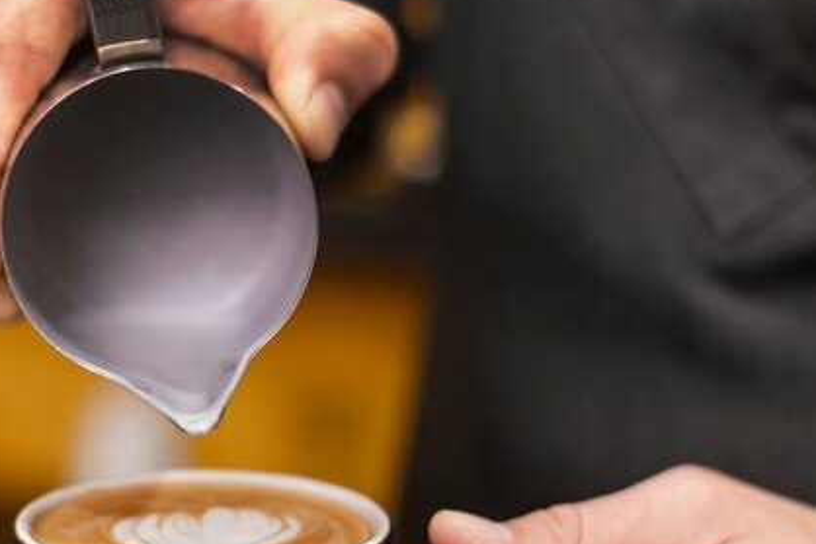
**Compute the depth of the cup rim @ column 209, row 474 in camera coordinates. (in cm)**
63

